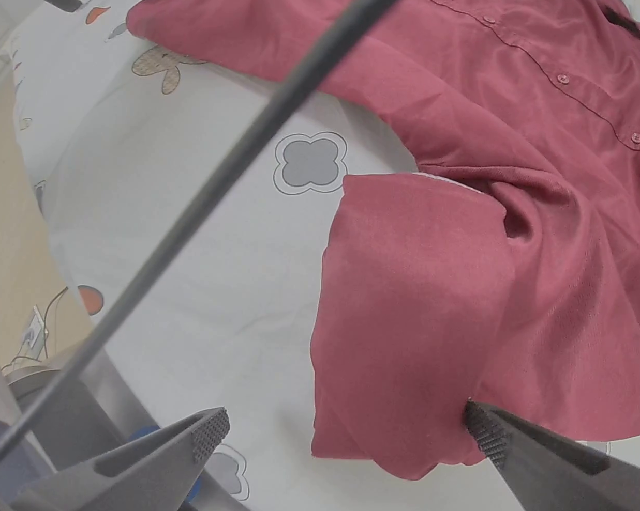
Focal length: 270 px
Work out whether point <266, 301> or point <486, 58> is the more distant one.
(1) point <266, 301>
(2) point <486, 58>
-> 2
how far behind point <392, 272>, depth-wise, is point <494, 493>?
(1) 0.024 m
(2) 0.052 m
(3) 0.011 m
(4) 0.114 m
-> 1
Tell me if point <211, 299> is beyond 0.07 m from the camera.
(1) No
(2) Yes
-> 2
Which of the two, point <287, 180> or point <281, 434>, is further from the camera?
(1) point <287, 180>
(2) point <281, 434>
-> 1
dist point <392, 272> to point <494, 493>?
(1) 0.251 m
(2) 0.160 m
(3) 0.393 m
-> 2
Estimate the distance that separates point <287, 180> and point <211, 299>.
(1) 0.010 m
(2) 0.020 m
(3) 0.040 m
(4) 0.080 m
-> 4
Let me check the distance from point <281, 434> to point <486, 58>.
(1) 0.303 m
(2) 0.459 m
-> 1
